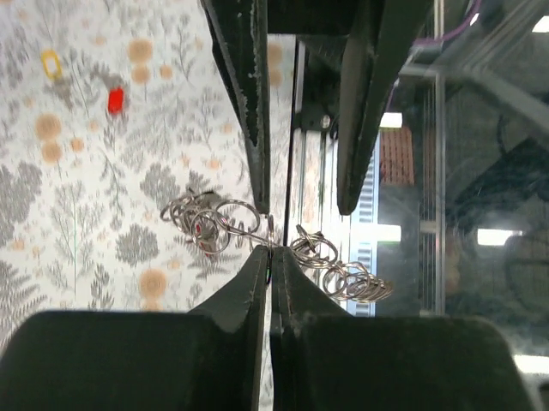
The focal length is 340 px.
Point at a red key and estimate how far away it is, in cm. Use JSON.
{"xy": [117, 93], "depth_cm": 50.2}
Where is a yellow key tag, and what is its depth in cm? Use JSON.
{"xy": [48, 55], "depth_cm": 51.3}
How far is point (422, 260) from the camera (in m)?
0.48
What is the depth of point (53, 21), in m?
0.52
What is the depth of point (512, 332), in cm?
46.6
